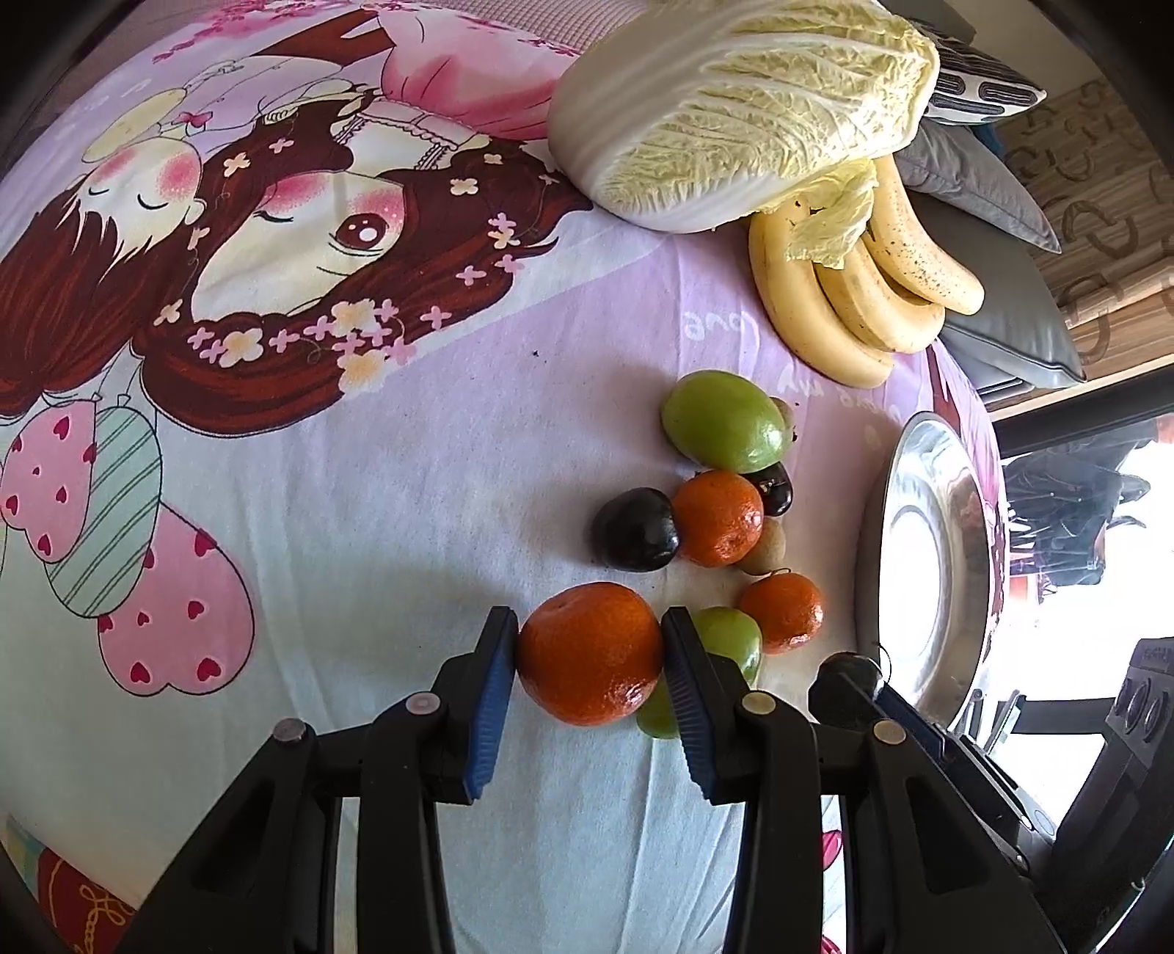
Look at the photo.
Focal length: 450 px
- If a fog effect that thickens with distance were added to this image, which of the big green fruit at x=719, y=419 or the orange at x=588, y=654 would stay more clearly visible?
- the orange
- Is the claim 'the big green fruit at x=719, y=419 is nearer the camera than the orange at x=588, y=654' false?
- yes
